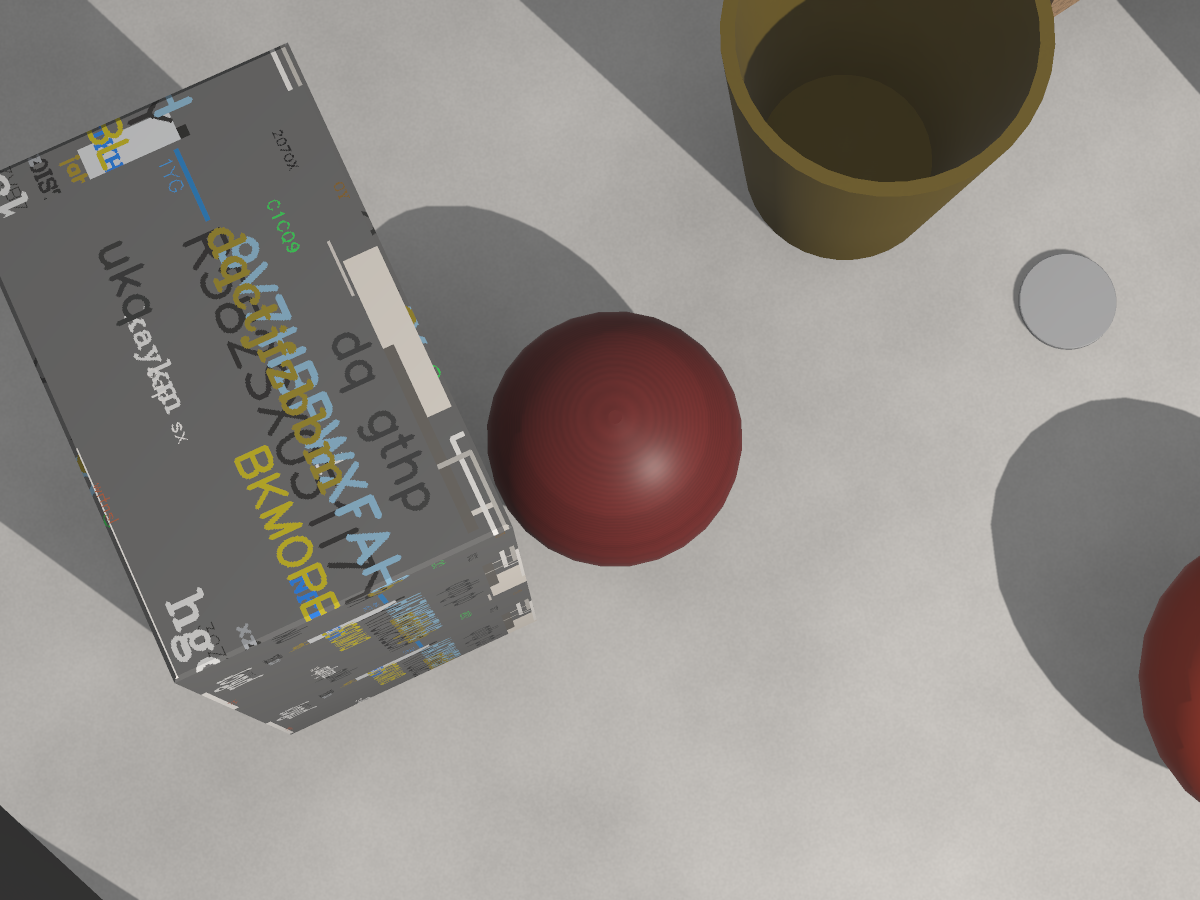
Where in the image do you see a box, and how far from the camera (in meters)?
(255, 401), 0.445 meters

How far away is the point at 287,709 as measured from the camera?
55.0 centimetres

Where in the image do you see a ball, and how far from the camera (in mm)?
[614,438], 557 mm

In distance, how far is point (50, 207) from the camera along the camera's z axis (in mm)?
450

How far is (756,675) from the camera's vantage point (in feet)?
1.99

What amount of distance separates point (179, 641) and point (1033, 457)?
24.6cm

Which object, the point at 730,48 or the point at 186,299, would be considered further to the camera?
the point at 730,48

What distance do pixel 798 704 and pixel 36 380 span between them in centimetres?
19.3

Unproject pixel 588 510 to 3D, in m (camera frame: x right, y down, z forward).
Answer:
(-0.002, 0.013, 0.562)

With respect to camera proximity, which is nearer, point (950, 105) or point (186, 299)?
point (186, 299)

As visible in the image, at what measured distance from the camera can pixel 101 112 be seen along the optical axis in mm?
627

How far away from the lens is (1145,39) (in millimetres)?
629

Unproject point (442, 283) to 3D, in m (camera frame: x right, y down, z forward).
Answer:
(-0.037, -0.039, 0.620)

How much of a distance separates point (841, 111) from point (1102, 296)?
75 millimetres

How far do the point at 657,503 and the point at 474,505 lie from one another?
0.12 m

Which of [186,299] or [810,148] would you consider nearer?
[186,299]

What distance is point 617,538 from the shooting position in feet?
1.86

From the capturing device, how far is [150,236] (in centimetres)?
45.0

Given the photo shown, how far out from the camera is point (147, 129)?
45.3cm
